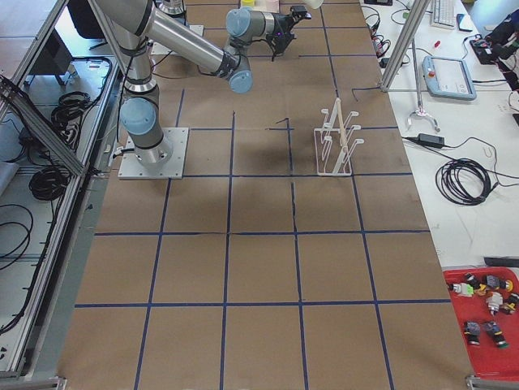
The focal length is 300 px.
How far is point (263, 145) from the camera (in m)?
1.257
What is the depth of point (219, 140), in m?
1.271
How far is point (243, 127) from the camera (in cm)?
130.4
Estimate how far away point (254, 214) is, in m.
1.098
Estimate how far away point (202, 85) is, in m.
1.438
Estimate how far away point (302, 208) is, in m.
1.109
